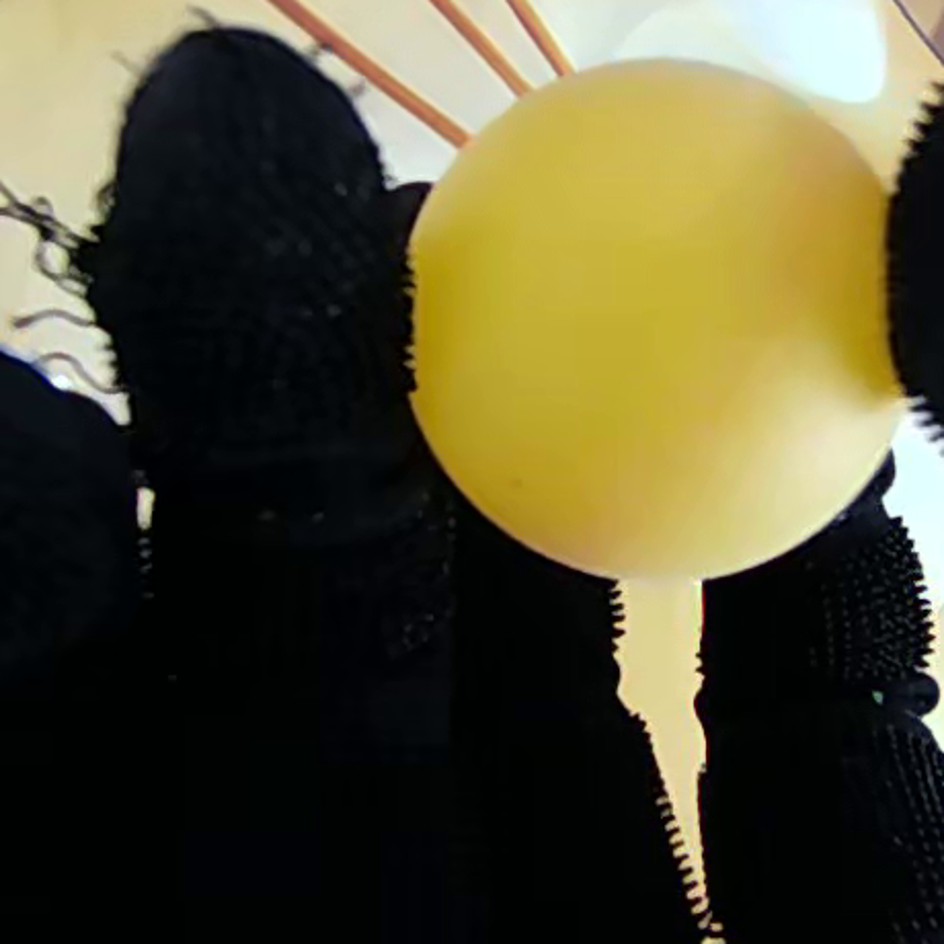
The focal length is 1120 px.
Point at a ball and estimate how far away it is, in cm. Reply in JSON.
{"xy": [655, 380], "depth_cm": 9.1}
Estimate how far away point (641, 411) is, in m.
0.092
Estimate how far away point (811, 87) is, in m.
0.709
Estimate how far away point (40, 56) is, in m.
0.511
